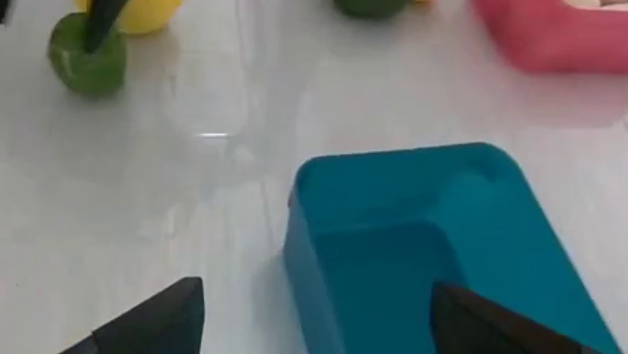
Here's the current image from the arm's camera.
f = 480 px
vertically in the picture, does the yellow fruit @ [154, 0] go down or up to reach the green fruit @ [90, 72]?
down
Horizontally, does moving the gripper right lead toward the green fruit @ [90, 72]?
no
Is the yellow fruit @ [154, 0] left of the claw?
yes
